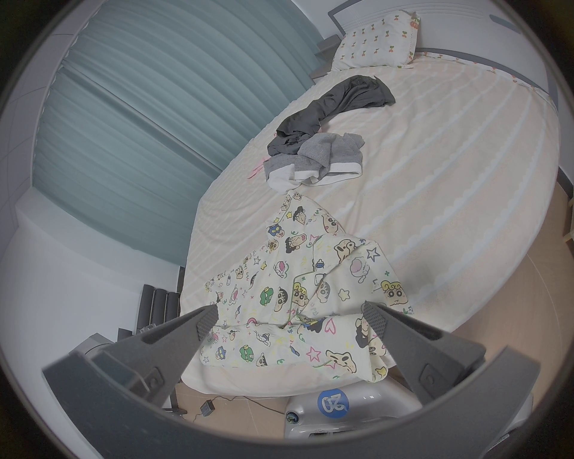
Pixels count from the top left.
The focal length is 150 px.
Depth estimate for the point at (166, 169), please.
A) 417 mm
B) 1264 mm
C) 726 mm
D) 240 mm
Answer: B
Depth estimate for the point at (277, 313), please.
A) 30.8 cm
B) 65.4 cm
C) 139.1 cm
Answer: A
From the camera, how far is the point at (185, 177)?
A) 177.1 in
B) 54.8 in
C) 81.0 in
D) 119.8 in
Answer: B
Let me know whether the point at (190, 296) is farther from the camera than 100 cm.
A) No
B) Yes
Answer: A
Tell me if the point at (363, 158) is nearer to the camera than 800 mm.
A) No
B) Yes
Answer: B
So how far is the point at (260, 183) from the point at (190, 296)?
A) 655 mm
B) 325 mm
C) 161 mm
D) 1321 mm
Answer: A
